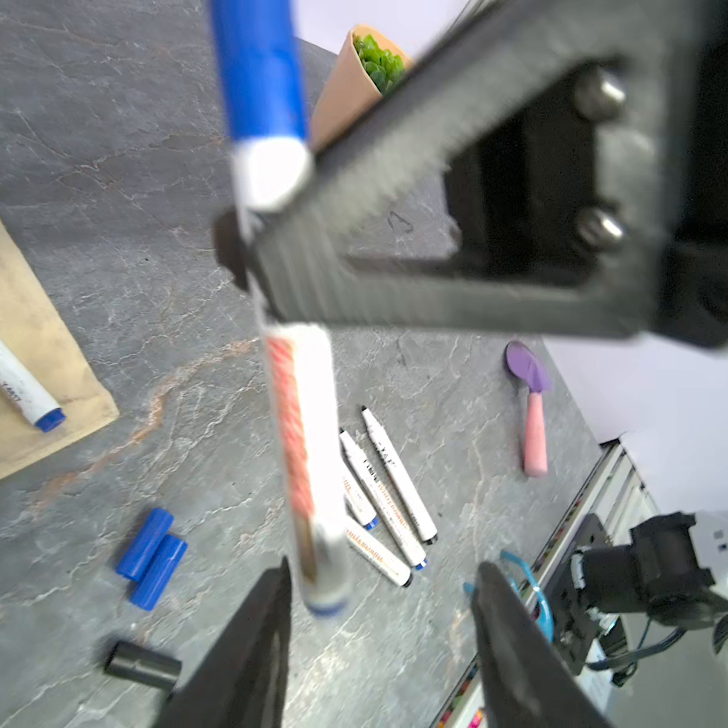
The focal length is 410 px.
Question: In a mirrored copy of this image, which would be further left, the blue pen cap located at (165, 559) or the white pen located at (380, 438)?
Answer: the white pen

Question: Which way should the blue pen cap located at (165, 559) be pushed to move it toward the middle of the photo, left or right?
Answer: right

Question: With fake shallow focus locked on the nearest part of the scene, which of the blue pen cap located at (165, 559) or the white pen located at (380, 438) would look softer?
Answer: the white pen

